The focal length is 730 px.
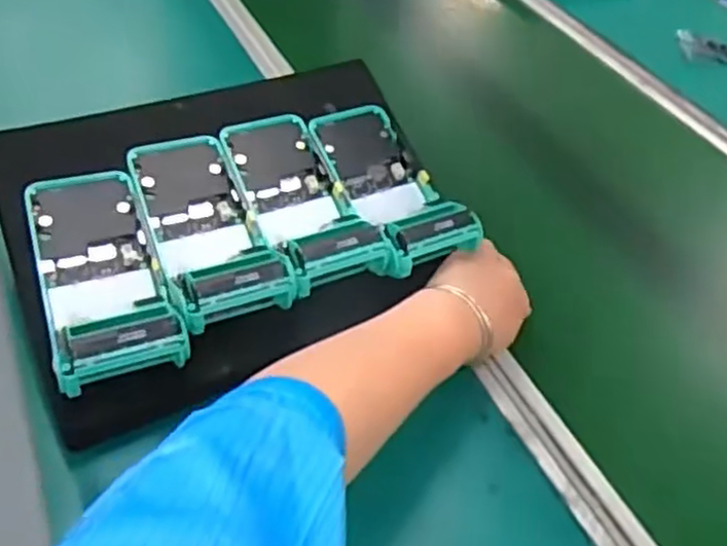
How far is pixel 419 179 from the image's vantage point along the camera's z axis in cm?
61.0

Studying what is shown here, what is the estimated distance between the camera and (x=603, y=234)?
30.01 inches

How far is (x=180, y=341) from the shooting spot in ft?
1.506

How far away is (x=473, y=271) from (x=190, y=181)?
22.8 cm

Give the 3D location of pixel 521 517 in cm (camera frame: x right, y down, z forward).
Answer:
(10.5, 15.9, 49.3)

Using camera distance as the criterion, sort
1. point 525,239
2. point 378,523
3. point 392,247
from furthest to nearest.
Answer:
1. point 525,239
2. point 392,247
3. point 378,523

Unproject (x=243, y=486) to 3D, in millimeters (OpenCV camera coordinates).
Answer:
(-46, 82, 294)

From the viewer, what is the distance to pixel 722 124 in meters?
0.847

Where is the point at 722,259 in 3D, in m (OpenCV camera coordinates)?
(0.364, -0.014, 0.726)

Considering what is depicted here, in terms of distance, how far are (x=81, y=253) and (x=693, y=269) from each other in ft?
1.877

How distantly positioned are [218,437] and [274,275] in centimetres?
19.7

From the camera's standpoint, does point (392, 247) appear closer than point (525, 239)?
Yes

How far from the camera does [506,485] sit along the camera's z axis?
1.660 ft

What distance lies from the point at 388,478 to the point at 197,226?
22.8 cm

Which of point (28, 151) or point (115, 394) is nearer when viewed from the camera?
point (115, 394)

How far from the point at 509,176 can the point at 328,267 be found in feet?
1.140

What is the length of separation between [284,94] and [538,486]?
1.272 feet

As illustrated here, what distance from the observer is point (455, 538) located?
48.1 centimetres

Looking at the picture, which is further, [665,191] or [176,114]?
[665,191]

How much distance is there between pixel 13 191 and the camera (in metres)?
0.540

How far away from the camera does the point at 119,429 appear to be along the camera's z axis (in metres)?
0.504

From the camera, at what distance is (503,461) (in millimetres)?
518

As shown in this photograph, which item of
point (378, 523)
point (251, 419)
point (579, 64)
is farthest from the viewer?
point (579, 64)
